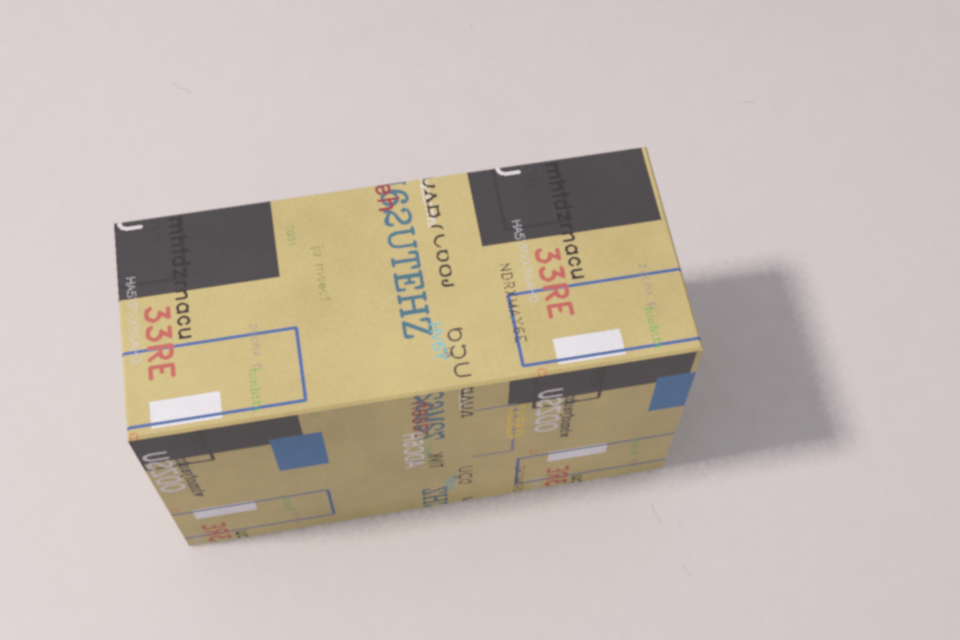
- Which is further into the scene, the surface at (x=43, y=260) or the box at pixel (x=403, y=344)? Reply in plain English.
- Depth comparison of the surface at (x=43, y=260) and the box at pixel (x=403, y=344): the farther is the surface at (x=43, y=260).
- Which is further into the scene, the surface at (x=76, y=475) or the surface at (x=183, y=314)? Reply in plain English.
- Depth comparison of the surface at (x=76, y=475) and the surface at (x=183, y=314): the farther is the surface at (x=76, y=475).
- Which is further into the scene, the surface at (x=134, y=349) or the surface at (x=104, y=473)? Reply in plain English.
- Depth comparison of the surface at (x=134, y=349) and the surface at (x=104, y=473): the farther is the surface at (x=104, y=473).
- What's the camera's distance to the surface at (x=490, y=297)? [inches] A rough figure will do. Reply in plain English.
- The depth at the surface at (x=490, y=297) is 15 in.
